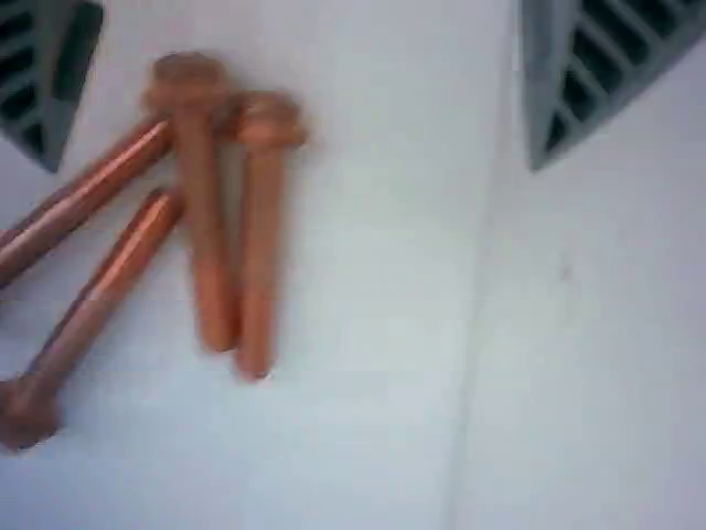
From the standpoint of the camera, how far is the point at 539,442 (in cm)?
22.8

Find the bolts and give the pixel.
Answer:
(221,221)
